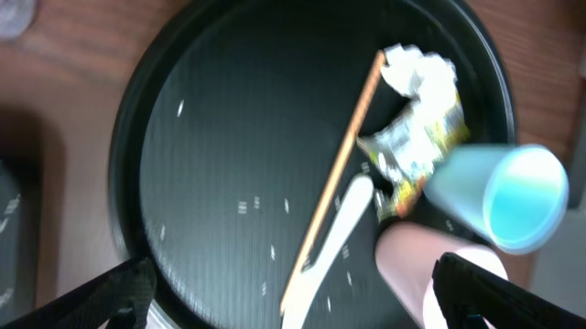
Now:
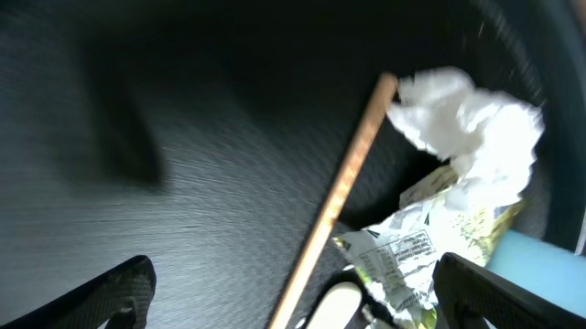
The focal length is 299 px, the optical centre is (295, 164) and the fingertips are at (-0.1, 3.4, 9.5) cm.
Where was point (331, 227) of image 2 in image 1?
[355, 135]
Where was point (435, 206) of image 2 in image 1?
[410, 120]
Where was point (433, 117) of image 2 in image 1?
[405, 73]
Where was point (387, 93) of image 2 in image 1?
[381, 61]
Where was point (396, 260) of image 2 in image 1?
[392, 150]
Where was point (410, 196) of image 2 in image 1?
[397, 120]
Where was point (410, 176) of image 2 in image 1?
[396, 111]
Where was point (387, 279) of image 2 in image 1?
[387, 160]
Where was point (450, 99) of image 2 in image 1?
[412, 62]
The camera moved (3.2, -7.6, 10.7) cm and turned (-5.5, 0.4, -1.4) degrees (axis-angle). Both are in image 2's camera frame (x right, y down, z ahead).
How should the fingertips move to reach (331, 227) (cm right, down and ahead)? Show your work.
Same point in image 1: (355, 135)
Lens distortion: small
With the camera's turn undone = (355, 135) rotated by (5.5, -0.4, 1.4) degrees = (355, 107)
Parallax in y = 107 - 227 = -120 px
Pixels from centre = 107 - 164 = -57 px
Depth = (focal length * move down - pixels from centre * move ahead) / parallax = (299 * (-7.6) - (-57) * 10.7) / (-120) = (-2272.4 - (-609.9)) / (-120) = -1662.5 / (-120) = 13.9 cm
Right of the camera = (x - centre x) * depth / focal length = (331 - 295) * 13.9 / 299 = 1.7 cm
Down from the camera = (y - centre y) * depth / focal length = (227 - 164) * 13.9 / 299 = 2.9 cm
Offset = (right, down, depth) - fingertips = (1.7, 2.9, 13.9) - (-0.1, 3.4, 9.5) = (1.8, -0.5, 4.4) cm
Between the fingers? no
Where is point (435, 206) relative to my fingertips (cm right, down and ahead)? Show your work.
Same point in image 1: (410, 120)
Lens distortion: small
With the camera's turn undone = (410, 120) rotated by (5.5, -0.4, 1.4) degrees = (411, 93)
Parallax in y = 93 - 206 = -113 px
Pixels from centre = 93 - 164 = -71 px
Depth = (focal length * move down - pixels from centre * move ahead) / parallax = (299 * (-7.6) - (-71) * 10.7) / (-113) = (-2272.4 - (-759.7)) / (-113) = -1512.7 / (-113) = 13.4 cm
Right of the camera = (x - centre x) * depth / focal length = (435 - 295) * 13.4 / 299 = 6.3 cm
Down from the camera = (y - centre y) * depth / focal length = (206 - 164) * 13.4 / 299 = 1.9 cm
Offset = (right, down, depth) - fingertips = (6.3, 1.9, 13.4) - (-0.1, 3.4, 9.5) = (6.4, -1.5, 3.9) cm
Between the fingers? no
